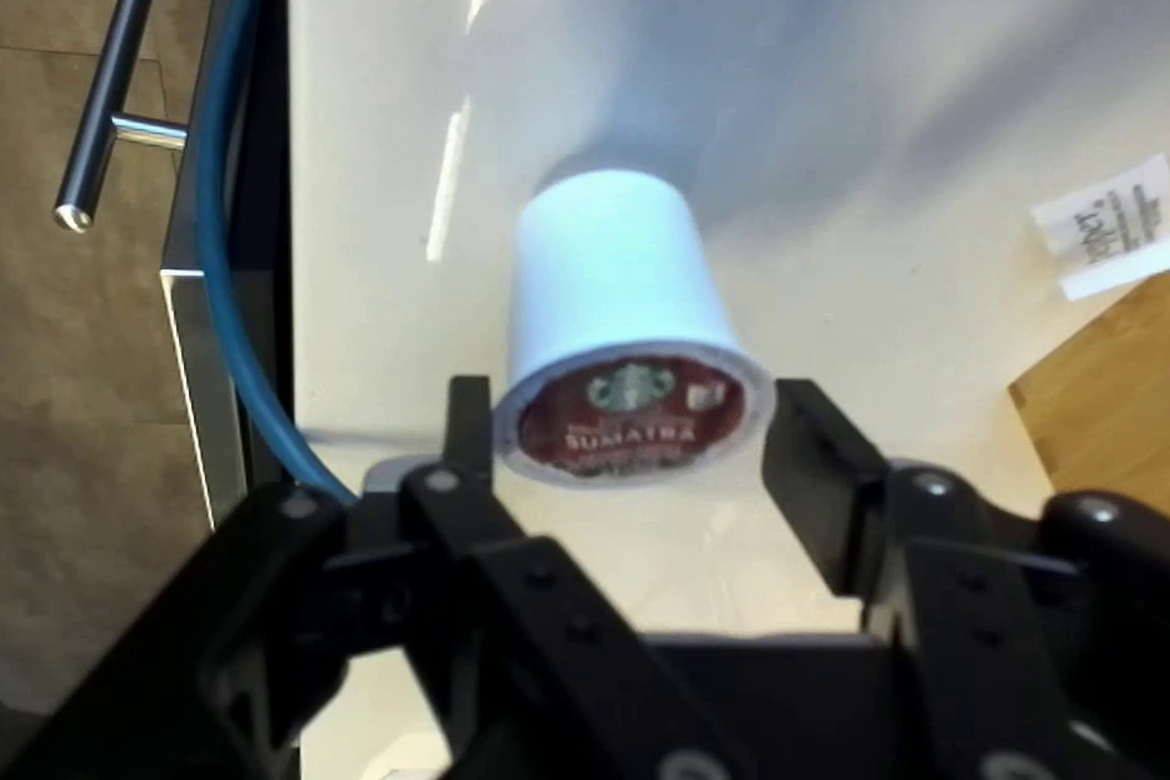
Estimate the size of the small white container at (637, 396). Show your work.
Physical size ≈ 5.9 cm
Edges: (531, 200), (664, 476)
Size in pixels = √((664 - 531)² + (476 - 200)²) = 306 px
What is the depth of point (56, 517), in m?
2.244
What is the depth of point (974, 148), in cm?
18.3
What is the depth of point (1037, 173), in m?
0.190
